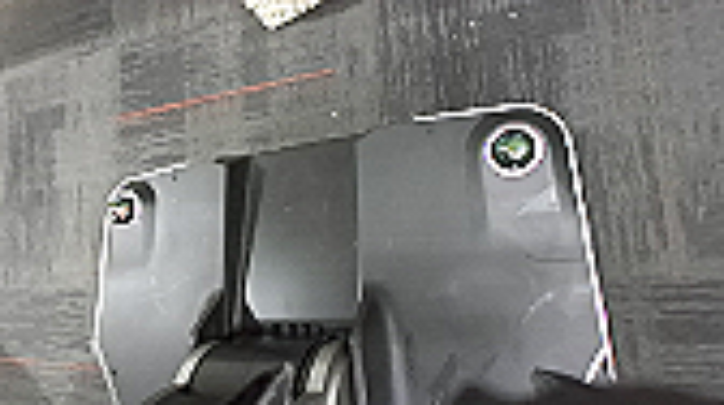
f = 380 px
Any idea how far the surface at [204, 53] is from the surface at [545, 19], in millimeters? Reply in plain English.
A string stretched from the surface at [204, 53] to the surface at [545, 19] would measure 683 mm.
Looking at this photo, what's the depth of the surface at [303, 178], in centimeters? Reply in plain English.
From the viewpoint of this photo, the surface at [303, 178] is 48.6 cm away.
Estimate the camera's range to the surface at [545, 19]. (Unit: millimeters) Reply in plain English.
The range from the camera to the surface at [545, 19] is 612 mm.
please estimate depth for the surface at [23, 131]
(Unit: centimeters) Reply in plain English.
Measured from the camera, the surface at [23, 131] is 104.3 cm away.
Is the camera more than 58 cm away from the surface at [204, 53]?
yes
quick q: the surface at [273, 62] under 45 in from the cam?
yes
